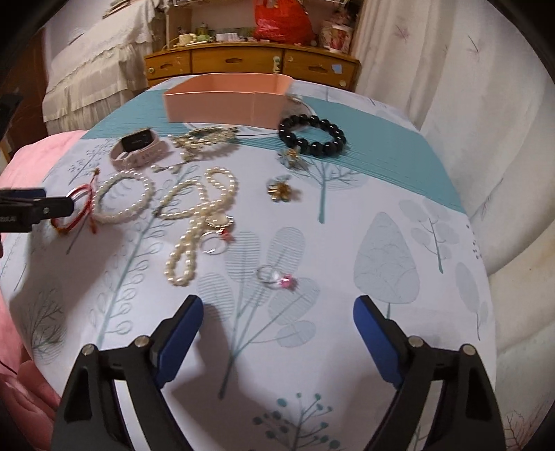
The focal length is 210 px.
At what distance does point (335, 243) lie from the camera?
15.4 cm

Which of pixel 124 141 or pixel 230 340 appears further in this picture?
pixel 124 141

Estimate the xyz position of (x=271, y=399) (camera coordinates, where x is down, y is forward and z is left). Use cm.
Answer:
(8.8, 9.2, 0.4)

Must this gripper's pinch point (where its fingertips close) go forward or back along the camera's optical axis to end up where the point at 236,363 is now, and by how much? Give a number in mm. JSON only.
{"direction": "back", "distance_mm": 26}

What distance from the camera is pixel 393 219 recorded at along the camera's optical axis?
0.176 meters

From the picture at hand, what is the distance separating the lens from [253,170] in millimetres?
192

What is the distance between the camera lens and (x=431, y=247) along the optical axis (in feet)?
0.532

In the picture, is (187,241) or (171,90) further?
(171,90)

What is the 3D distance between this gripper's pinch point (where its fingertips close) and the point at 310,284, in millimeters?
22

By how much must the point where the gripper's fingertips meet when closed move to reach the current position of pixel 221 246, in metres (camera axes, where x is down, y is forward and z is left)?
(-0.031, 0.015, 0.040)

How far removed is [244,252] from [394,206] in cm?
15.0

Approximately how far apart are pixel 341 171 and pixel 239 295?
159mm

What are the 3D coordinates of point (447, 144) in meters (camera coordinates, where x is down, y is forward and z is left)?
(-0.165, 0.256, -0.295)

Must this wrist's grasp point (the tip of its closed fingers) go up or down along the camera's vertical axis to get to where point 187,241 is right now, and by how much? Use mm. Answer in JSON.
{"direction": "up", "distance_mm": 34}

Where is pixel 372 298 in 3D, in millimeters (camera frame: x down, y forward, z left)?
(40, 131, -64)

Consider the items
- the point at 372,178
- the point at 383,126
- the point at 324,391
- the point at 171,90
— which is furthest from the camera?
the point at 383,126

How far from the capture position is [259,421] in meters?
0.084

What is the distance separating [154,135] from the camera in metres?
0.202

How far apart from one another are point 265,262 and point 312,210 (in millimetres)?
61

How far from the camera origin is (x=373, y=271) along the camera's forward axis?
143 millimetres

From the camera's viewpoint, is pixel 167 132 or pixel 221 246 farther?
pixel 167 132

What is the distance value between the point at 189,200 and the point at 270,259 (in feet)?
0.281

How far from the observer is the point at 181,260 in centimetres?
13.4

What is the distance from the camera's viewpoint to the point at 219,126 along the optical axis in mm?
242

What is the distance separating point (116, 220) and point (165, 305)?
0.316ft

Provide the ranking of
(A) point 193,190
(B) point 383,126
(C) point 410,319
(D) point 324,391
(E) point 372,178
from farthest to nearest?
(B) point 383,126 > (E) point 372,178 > (A) point 193,190 > (C) point 410,319 > (D) point 324,391

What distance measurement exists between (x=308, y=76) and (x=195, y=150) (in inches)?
36.47
